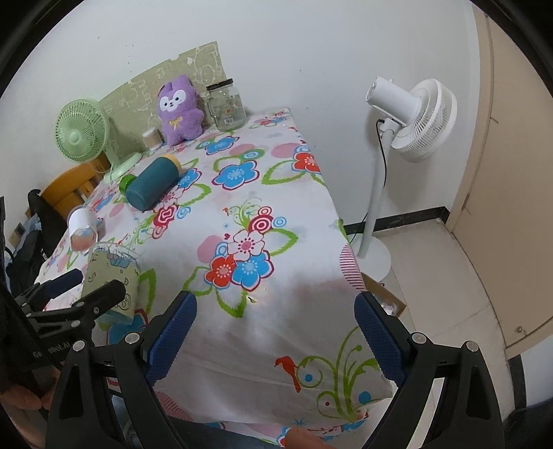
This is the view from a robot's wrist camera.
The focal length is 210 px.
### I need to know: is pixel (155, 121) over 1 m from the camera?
No.

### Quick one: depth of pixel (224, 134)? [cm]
51 cm.

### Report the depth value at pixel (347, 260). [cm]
19 cm.

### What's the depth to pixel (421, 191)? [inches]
35 in.

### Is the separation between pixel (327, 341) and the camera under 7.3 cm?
No.

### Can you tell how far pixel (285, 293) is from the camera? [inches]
7 in.

